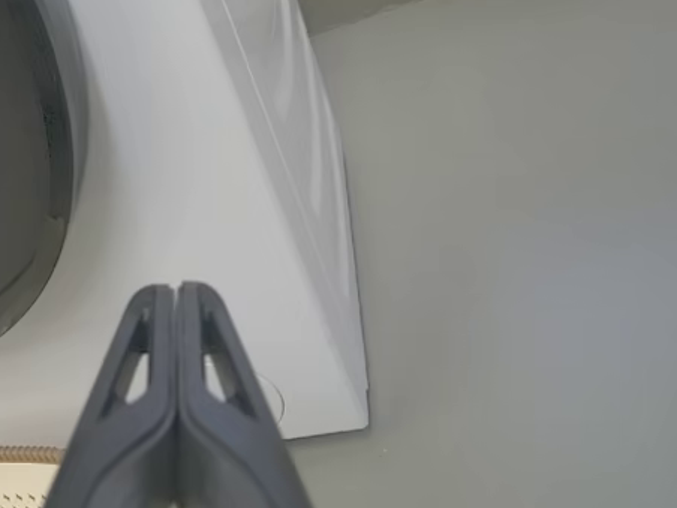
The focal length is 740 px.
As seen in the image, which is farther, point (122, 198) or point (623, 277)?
point (623, 277)

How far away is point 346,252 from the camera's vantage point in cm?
62.0

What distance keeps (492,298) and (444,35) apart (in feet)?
1.55

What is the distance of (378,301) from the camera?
2.205 ft

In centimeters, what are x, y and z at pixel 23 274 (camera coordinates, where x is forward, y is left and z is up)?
(37.5, 16.9, -1.4)

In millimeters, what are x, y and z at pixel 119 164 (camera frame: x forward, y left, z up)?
(389, 119, 49)

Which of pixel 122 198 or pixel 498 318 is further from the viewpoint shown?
pixel 498 318

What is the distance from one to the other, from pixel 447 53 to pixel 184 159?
0.64 metres

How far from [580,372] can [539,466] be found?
0.08 meters

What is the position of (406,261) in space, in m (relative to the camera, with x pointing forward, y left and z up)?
(0.701, -0.058, -0.006)

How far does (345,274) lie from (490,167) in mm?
267

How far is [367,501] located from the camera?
0.54m

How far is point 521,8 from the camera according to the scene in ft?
3.24

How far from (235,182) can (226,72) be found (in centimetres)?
6.6

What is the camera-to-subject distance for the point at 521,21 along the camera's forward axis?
96.6 centimetres

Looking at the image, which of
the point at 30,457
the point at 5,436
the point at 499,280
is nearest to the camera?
the point at 30,457

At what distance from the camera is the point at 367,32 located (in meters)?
1.07

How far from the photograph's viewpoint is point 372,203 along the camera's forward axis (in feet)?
2.56

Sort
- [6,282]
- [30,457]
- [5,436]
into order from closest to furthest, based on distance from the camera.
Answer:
[6,282] < [30,457] < [5,436]

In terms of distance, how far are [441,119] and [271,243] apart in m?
0.47

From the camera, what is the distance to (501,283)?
65.8 cm

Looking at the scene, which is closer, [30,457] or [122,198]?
[122,198]

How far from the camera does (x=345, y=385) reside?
1.704 ft
